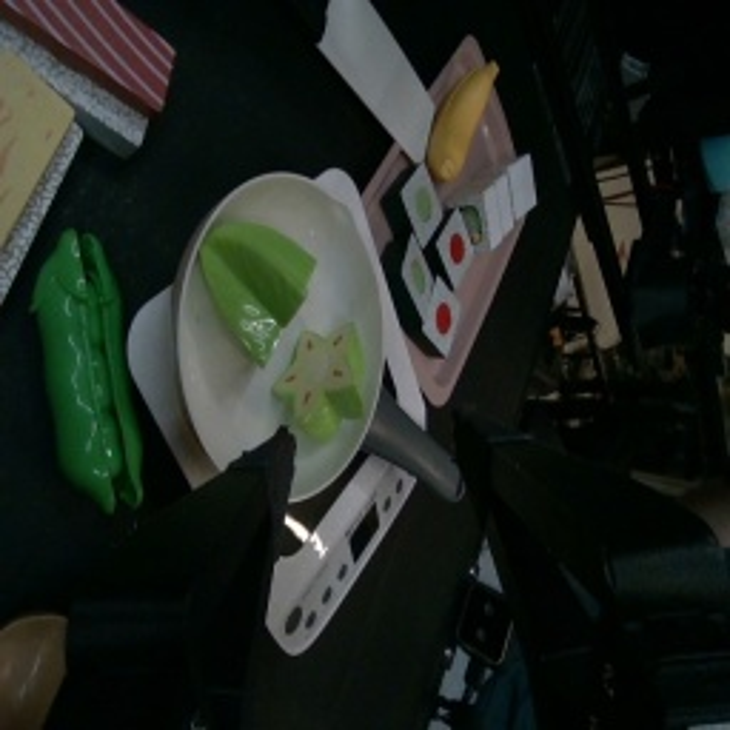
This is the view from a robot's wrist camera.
quick check: the green pea pod @ x=86, y=372 or the starfruit @ x=323, y=380 closer to cam?
I'd say the green pea pod.
Where along the depth axis is the white pan @ x=206, y=357, counting from the camera? A rough figure will do.
Looks like 0.20 meters.
Let me know the depth of the spot at pixel x=457, y=623. A rough figure will do.
0.41 meters from the camera.
How far away from the viewer does the spot at pixel x=135, y=286 sit? A rough figure will do.
About 0.22 meters from the camera.
